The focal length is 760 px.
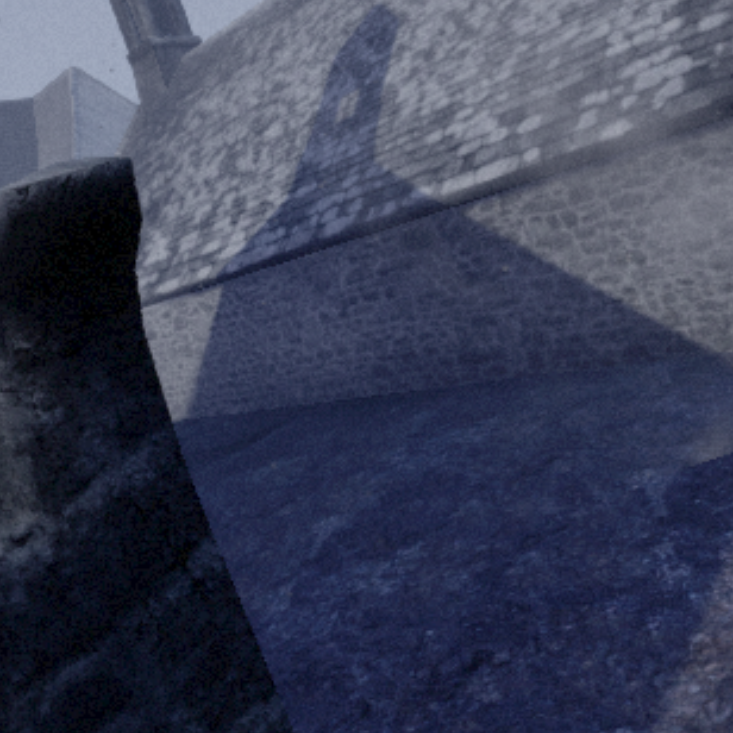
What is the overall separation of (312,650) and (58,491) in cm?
453

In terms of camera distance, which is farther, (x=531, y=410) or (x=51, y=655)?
(x=531, y=410)

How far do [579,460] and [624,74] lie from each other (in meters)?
5.09

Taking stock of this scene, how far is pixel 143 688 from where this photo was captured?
1864mm

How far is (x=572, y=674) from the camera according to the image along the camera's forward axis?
4.65 m

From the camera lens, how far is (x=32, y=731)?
1.64m

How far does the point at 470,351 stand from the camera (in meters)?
11.8

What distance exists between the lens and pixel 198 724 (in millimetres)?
1965

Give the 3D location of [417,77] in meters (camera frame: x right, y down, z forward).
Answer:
(0.85, -4.91, 12.93)

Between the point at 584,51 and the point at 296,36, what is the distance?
8957 millimetres

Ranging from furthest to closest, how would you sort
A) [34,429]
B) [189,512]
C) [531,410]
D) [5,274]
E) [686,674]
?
[531,410] > [686,674] > [189,512] > [34,429] > [5,274]

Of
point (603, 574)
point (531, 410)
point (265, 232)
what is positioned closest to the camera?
point (603, 574)

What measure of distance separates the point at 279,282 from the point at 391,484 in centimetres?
612

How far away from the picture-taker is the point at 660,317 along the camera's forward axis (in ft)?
32.3

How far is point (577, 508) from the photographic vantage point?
6749 mm

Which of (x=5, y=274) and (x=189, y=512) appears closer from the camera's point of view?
(x=5, y=274)

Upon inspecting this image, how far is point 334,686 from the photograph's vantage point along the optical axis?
532 centimetres

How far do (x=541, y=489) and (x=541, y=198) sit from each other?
14.8ft

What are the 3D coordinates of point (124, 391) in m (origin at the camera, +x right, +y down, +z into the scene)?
(-0.61, 0.06, 1.91)

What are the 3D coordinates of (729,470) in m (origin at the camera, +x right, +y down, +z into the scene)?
(3.05, 0.87, 6.52)

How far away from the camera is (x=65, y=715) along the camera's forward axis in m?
1.70

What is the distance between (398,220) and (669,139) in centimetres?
401

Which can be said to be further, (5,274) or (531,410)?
(531,410)
